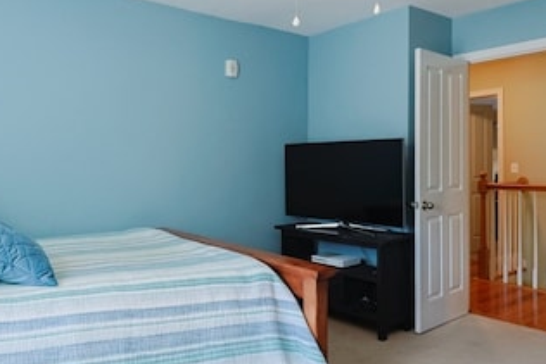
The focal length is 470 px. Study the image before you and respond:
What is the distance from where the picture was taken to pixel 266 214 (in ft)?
13.3

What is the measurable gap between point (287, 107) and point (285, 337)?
251 cm

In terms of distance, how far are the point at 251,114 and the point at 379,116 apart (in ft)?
3.30

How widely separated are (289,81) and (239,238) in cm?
146

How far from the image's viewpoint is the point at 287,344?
204cm

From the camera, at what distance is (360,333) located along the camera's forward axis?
3.56m

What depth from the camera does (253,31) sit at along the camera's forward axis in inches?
153

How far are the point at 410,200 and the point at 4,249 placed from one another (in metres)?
2.86

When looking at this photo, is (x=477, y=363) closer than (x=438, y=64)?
Yes

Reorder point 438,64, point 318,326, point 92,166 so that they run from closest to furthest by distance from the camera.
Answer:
point 318,326, point 92,166, point 438,64

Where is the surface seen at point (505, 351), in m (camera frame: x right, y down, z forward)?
(1.44, 1.08, 3.32)

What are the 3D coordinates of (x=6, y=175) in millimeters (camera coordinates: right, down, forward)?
(-1615, -42, 2593)

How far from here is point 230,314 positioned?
6.24ft

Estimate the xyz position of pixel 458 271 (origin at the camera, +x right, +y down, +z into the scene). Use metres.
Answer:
(1.40, 0.69, 3.97)

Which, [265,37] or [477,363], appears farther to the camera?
[265,37]

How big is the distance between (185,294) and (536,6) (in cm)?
331

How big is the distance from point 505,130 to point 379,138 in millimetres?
2417

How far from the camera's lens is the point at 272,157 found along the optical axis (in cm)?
407

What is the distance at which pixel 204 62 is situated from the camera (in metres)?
3.56

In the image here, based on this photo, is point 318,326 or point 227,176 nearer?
point 318,326

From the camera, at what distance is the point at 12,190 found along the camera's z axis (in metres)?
2.62

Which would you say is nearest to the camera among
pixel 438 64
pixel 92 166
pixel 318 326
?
pixel 318 326

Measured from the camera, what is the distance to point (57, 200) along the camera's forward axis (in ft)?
9.26
